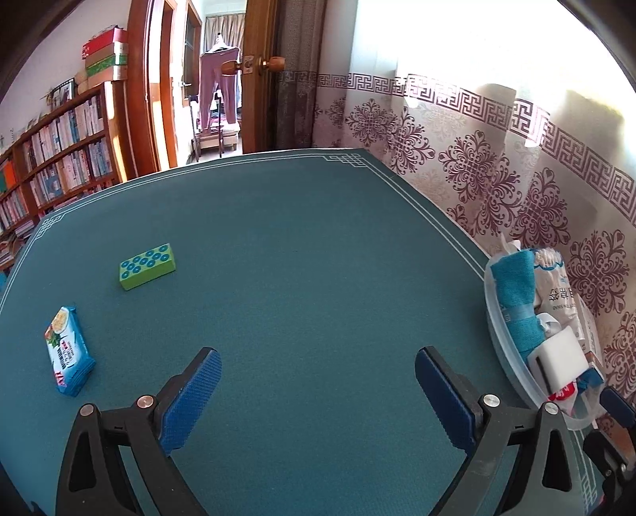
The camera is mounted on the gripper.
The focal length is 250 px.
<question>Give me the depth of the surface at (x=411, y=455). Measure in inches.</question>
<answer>About 4.8 inches.</answer>
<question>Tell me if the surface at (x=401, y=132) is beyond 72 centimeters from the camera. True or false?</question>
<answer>false</answer>
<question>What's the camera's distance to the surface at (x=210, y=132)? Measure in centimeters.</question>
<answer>Around 243.7 centimeters.</answer>
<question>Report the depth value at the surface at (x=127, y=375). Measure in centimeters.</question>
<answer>13.3 centimeters, roughly.</answer>
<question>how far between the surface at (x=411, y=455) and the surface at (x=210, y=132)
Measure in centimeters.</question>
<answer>They're about 335.3 centimeters apart.</answer>
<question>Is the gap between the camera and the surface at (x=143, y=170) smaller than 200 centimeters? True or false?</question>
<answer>true</answer>
